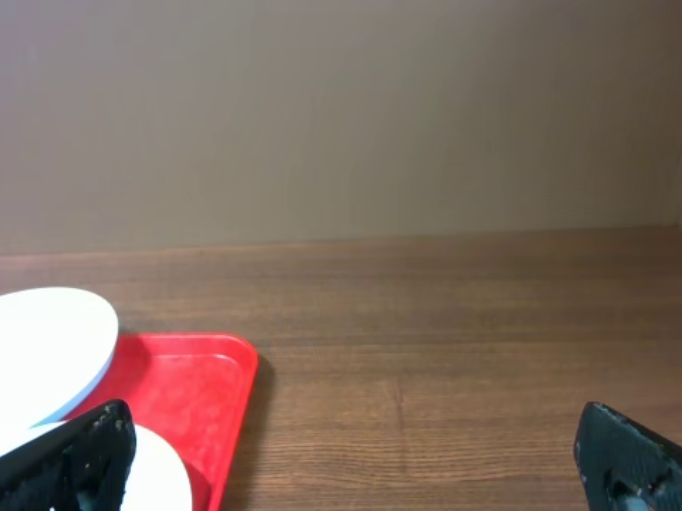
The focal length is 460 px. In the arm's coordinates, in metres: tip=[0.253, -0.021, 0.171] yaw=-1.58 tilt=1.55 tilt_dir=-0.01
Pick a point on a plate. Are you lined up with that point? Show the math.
Plate: at (7, 362)
Going straight down, the gripper lands: below the picture
Offset right in the picture ≈ -0.295 m
Offset up in the picture ≈ 0.235 m
Picture right, in the arm's axes = (cos(yaw), sin(yaw)) = (cos(-1.58), sin(-1.58)) = (-0.009, -1.000)
Picture up, in the arm's axes = (-sin(yaw), cos(yaw)) = (1.000, -0.009)
Move = offset right * picture right + offset up * picture up = -0.295 * (-0.009, -1.000) + 0.235 * (1.000, -0.009) = (0.238, 0.293) m
Target = tip + move = (0.253, -0.021) + (0.238, 0.293) = (0.491, 0.272) m
Length of the move = sqrt(0.238^2 + 0.293^2) = 0.377 m
Lined up (within 0.02 m)? 0.377 >= 0.02, so no
